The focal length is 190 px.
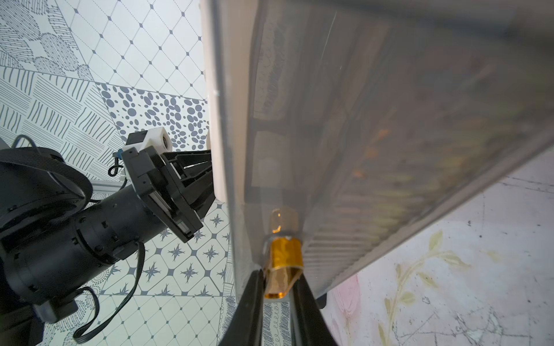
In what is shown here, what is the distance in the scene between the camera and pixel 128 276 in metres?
0.579

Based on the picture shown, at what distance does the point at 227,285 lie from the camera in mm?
614

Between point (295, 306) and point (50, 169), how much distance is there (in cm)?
23.9

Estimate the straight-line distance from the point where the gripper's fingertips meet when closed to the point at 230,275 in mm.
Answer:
619

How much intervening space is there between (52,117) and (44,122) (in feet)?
0.106

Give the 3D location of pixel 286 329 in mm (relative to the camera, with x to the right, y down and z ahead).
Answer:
(38, 443, 577)

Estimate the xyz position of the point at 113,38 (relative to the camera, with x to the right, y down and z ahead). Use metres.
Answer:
(-0.326, -0.250, 0.394)

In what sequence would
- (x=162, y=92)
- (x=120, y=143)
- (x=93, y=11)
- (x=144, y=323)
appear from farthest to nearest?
(x=120, y=143), (x=144, y=323), (x=162, y=92), (x=93, y=11)

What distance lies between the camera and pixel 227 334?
60mm

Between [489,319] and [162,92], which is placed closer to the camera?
[489,319]

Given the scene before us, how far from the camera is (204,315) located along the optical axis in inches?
21.94

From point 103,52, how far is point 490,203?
667mm

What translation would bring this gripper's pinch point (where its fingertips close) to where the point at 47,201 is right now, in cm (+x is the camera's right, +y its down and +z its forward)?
(-19.6, -2.5, 7.2)

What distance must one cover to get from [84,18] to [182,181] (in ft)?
1.399

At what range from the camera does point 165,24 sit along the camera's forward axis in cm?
38.0

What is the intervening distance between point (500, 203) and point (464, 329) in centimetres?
12.3

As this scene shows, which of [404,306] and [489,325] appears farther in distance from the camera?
[404,306]

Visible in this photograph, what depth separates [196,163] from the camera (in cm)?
23.2

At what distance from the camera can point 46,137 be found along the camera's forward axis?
0.564m

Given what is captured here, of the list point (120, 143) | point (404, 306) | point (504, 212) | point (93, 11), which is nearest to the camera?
point (504, 212)

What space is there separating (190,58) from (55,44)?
0.267 meters

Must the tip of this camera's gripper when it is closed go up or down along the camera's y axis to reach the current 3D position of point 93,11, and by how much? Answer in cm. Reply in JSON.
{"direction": "up", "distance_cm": 32.6}

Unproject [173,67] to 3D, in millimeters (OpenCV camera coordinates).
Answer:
(-227, -216, 439)

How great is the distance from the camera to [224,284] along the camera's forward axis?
614 millimetres

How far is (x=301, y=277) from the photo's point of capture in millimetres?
85

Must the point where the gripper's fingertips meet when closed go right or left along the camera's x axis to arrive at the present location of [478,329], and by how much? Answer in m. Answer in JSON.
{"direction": "right", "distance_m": 0.194}
